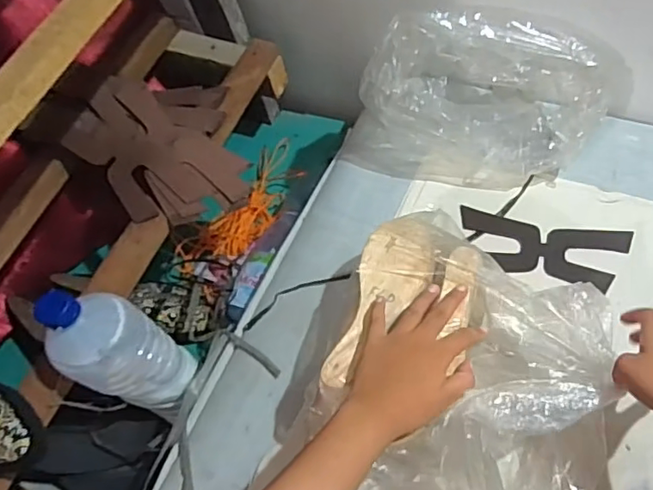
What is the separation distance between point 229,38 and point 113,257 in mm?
382

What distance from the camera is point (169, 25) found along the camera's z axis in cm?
91.4

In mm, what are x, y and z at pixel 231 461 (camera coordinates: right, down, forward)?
(-91, 226, 619)

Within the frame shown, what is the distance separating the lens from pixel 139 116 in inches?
30.16

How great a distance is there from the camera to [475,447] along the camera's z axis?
1.437 feet

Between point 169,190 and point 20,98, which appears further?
point 169,190

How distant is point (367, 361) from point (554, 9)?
476 millimetres

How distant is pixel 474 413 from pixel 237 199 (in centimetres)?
44.6

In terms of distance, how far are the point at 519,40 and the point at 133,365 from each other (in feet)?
1.816

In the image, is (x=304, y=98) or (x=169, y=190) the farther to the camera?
(x=304, y=98)

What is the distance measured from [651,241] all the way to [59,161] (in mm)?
768

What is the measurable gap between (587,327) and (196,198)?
488 millimetres

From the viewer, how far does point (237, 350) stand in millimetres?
687

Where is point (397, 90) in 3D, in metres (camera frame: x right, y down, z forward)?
(0.089, -0.182, 0.665)

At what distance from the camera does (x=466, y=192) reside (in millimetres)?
731

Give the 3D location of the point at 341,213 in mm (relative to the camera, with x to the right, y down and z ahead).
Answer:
(27, -41, 760)

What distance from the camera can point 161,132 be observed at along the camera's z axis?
76.1 cm

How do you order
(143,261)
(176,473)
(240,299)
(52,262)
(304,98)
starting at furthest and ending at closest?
(304,98), (52,262), (240,299), (143,261), (176,473)

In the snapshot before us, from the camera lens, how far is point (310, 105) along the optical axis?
1047 mm

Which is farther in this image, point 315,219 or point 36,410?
point 315,219

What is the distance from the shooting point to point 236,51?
90.7cm

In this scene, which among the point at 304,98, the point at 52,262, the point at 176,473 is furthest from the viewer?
the point at 304,98

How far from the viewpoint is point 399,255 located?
584 mm
